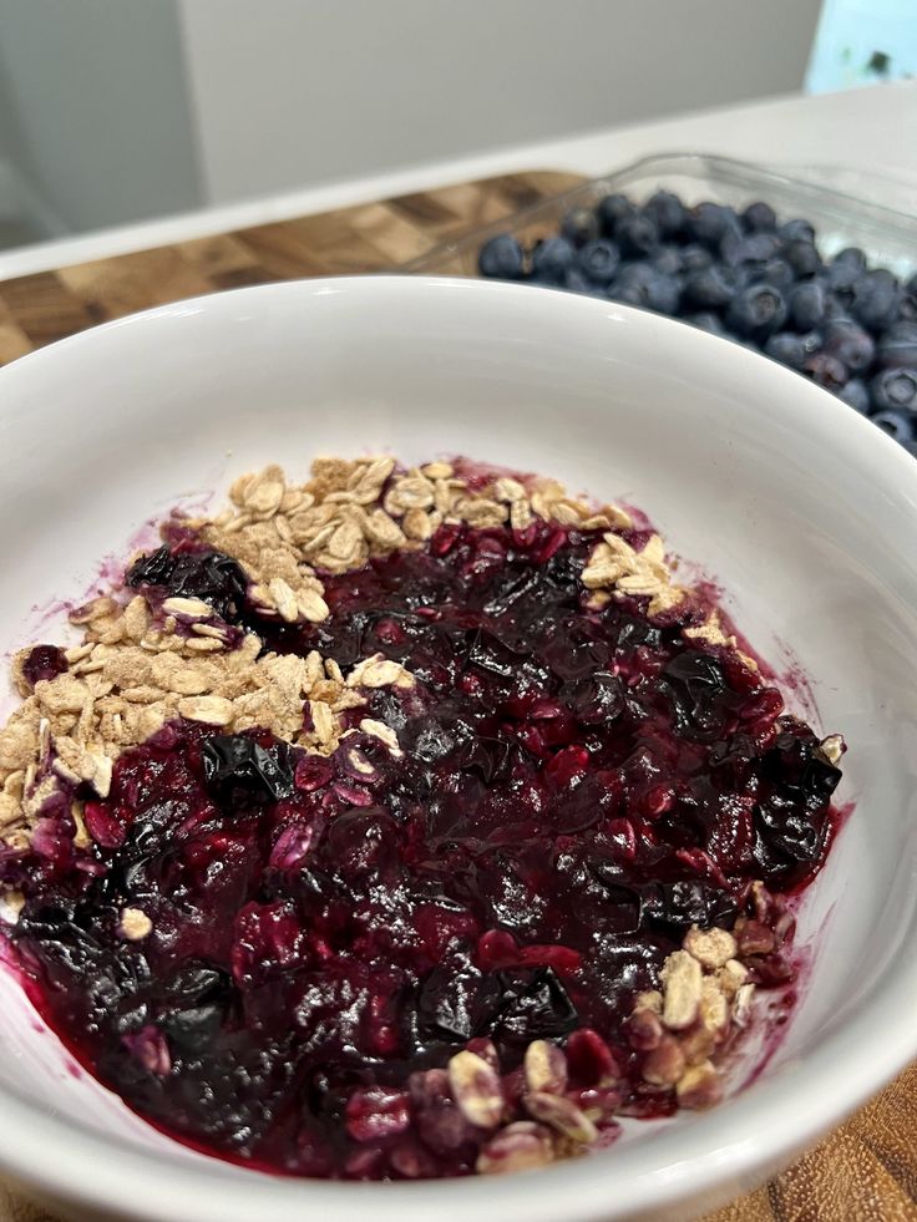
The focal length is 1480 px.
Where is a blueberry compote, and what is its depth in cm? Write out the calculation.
Position in the image: (425, 866)
Edges: (70, 1046), (768, 685)
Size in the image = √((768 − 70)² + (1046 − 685)²) = 786 px
Real size ≈ 10.7 cm
Distance = focal length × real size ÷ size in the image = 1480 × 10.7 ÷ 786 = 20.1 cm
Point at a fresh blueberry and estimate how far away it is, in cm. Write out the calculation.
Position in the image: (647, 289)
Edges: (616, 280), (679, 297)
Size in the image = √((679 − 616)² + (297 − 280)²) = 65 px
Real size ≈ 1.4 cm
Distance = focal length × real size ÷ size in the image = 1480 × 1.4 ÷ 65 = 31.9 cm
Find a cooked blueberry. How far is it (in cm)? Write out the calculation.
Position in the image: (193, 577)
Edges: (133, 563), (244, 591)
Size in the image = √((244 − 133)² + (591 − 563)²) = 114 px
Real size ≈ 1.8 cm
Distance = focal length × real size ÷ size in the image = 1480 × 1.8 ÷ 114 = 23.4 cm
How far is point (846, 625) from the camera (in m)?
0.224
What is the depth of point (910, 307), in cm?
31.4
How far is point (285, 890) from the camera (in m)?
0.195
